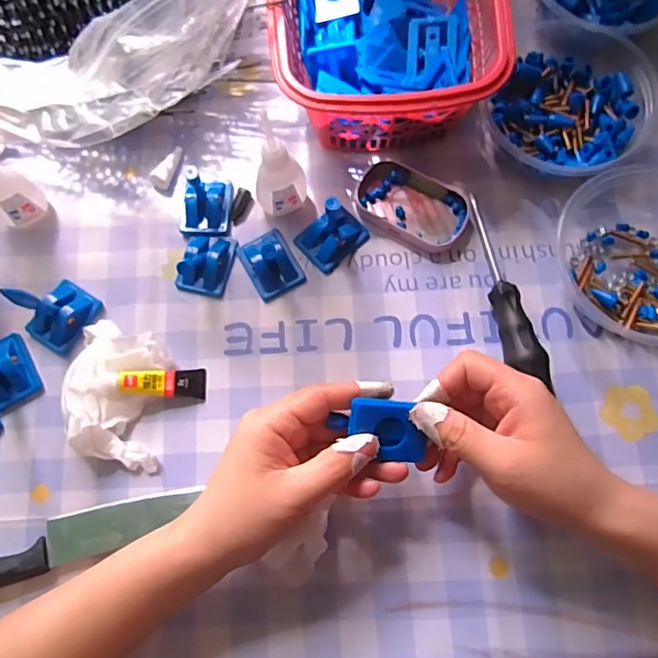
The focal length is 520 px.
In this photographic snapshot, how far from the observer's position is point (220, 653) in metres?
0.298

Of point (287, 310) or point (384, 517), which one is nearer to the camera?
point (384, 517)

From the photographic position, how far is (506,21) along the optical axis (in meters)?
0.329

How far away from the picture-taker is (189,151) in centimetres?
39.4

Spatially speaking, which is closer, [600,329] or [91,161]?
[600,329]

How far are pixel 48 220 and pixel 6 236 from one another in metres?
0.031

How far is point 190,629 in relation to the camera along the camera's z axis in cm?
30.4

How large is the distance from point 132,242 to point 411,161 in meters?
0.211

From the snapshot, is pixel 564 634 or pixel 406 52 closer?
pixel 564 634

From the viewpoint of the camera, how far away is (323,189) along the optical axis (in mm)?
383

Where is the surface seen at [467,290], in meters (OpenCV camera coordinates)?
(0.096, -0.026, 0.358)

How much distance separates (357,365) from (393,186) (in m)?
0.137

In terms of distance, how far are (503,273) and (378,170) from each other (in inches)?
4.53

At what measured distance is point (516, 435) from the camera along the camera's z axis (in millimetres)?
260

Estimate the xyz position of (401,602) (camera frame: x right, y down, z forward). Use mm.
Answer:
(43, 164, 304)

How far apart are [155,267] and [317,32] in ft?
0.700

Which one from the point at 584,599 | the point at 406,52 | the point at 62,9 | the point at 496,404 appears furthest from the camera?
the point at 406,52

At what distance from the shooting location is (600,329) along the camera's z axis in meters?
0.343

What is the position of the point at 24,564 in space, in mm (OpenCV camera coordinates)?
(-182, 141, 305)

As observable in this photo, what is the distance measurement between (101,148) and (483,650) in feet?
1.412

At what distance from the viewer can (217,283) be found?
1.173ft

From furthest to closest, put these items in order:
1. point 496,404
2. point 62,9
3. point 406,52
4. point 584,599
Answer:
point 406,52
point 62,9
point 584,599
point 496,404

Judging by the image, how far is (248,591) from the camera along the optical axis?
0.307 meters
